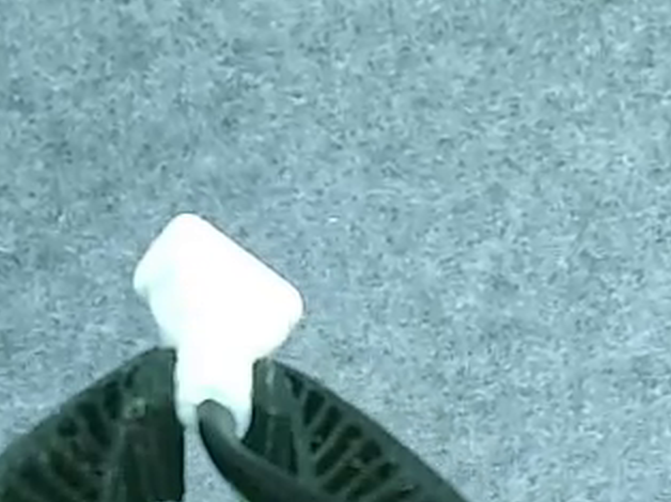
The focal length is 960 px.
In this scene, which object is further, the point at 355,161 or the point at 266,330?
the point at 355,161

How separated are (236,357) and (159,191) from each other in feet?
0.399

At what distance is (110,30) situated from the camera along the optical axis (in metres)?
0.235

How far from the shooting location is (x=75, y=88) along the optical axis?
9.25 inches

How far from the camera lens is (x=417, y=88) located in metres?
0.251

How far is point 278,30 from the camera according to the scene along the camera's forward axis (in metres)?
0.243

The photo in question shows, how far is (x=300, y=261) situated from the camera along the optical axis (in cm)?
25.0

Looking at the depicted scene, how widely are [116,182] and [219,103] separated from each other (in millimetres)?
33

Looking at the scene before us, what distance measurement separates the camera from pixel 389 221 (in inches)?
9.98

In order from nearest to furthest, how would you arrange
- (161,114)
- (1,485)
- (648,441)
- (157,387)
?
(1,485) → (157,387) → (161,114) → (648,441)

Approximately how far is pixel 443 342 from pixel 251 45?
0.093 m

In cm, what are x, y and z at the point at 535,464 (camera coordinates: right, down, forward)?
(5.4, 5.8, 26.8)

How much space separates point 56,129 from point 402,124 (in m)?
0.088

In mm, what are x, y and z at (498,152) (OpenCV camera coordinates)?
(43, -26, 257)

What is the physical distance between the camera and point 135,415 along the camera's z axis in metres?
0.115

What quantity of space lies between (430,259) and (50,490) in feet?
0.549

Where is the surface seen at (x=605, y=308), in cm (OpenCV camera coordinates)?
(7.3, 1.6, 26.7)

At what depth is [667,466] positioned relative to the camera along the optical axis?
0.901ft

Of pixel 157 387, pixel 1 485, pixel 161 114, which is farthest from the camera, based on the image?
pixel 161 114

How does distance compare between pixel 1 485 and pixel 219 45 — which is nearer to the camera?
pixel 1 485

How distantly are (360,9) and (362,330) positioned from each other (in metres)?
0.083

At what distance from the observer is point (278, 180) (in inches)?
9.72

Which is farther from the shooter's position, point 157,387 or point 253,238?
point 253,238
